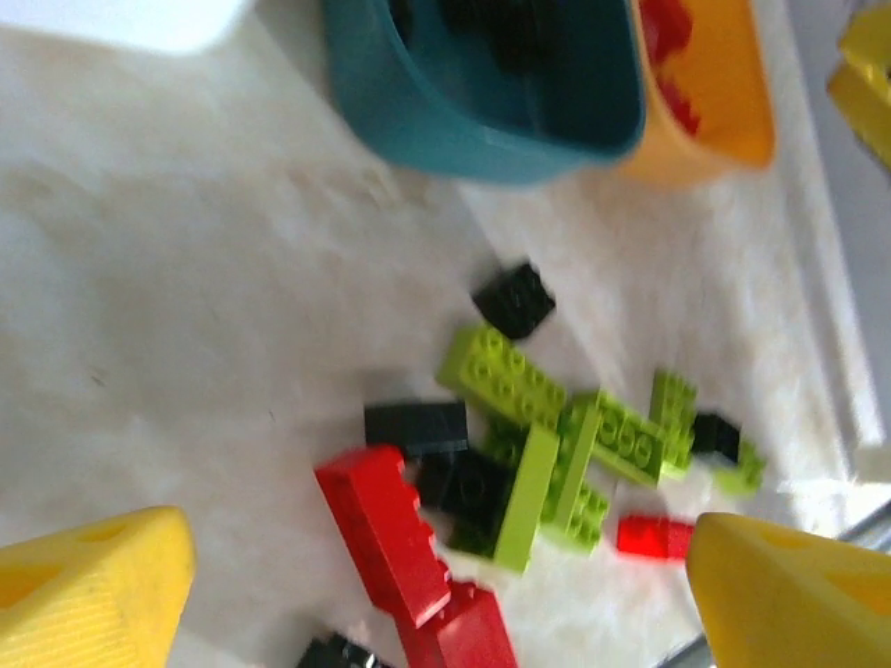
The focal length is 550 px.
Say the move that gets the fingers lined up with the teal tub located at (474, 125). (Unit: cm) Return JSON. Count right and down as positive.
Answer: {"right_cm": 1.3, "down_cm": -5.3}
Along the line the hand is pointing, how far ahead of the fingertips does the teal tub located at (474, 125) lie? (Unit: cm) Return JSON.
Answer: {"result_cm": 15.6}
